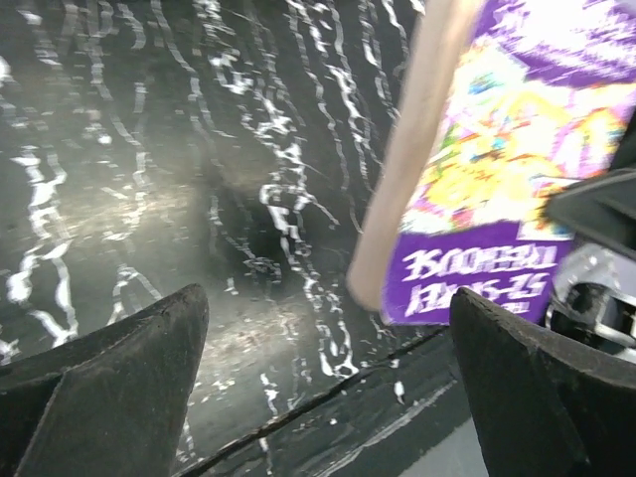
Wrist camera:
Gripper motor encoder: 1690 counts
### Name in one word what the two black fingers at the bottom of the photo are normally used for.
Grasping

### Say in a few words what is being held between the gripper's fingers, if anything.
Nothing, the fingers are open

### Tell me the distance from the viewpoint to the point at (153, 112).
The depth is 381 millimetres.

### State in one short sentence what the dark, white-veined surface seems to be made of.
It seems to be made of polished marble or a similar stone.

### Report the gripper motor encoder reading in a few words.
1690 counts

